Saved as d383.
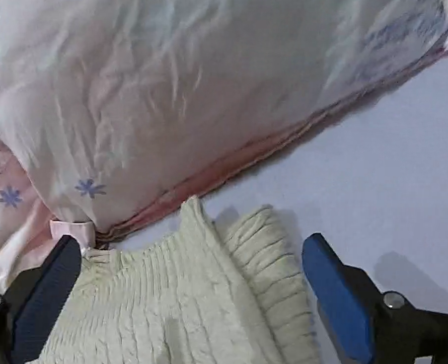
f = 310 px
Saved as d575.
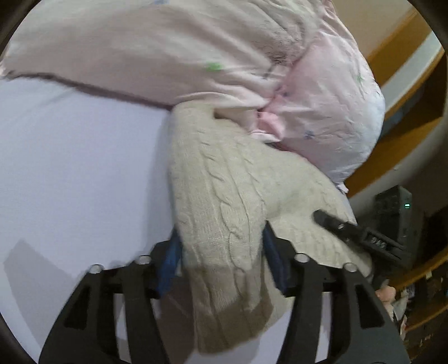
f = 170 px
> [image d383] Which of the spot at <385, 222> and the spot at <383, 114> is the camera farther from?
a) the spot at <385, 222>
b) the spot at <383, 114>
b)
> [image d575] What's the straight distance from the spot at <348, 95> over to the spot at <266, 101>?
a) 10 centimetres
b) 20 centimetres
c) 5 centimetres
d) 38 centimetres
b)
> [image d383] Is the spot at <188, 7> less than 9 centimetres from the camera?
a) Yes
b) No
b)
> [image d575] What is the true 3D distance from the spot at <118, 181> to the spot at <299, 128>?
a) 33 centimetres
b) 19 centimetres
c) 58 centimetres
a)
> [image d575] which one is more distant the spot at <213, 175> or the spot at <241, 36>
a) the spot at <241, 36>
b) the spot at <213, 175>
a)
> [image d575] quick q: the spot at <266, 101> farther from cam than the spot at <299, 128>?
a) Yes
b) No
b)
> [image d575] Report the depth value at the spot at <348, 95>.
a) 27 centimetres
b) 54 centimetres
a)
